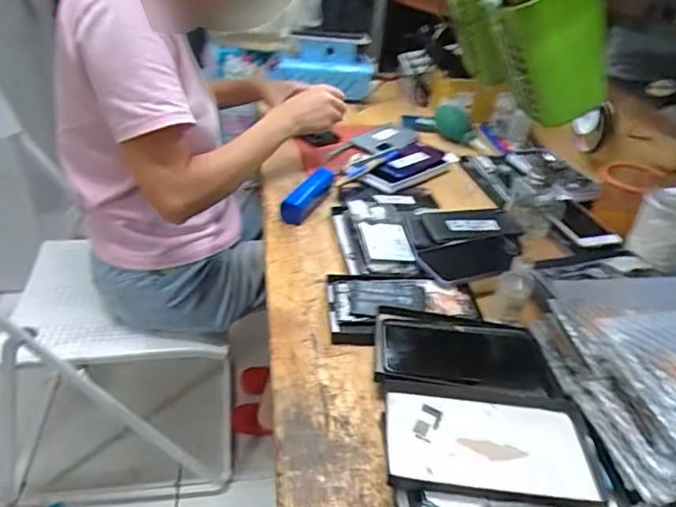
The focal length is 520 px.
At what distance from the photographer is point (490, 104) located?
3.471ft

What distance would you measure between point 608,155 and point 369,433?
2.074ft

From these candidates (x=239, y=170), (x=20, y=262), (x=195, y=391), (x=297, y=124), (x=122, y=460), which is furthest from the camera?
(x=20, y=262)

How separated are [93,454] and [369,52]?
1069 mm

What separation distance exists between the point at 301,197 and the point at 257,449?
2.451 ft

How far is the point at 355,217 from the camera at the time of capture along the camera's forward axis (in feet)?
2.371

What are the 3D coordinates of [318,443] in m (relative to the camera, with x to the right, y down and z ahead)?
(-0.017, 0.165, 0.449)

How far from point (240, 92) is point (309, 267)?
507mm

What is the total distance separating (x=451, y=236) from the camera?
2.326ft

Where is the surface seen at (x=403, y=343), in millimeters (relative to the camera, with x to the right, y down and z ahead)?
(65, 90, 518)

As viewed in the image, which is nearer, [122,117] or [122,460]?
[122,117]

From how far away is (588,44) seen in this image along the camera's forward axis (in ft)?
1.288

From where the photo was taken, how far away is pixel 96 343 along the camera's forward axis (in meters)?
0.893

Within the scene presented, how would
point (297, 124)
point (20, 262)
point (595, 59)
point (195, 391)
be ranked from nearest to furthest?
1. point (595, 59)
2. point (297, 124)
3. point (195, 391)
4. point (20, 262)

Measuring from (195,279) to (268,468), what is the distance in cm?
58.8

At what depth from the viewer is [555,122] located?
1.462 ft

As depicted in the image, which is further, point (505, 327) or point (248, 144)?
point (248, 144)

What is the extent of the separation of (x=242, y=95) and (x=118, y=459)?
819 mm

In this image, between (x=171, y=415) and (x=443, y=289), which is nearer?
(x=443, y=289)

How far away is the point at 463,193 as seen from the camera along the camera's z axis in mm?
869

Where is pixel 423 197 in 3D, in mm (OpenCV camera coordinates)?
(138, -91, 831)

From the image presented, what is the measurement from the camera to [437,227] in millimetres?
723

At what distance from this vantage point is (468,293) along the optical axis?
0.613m
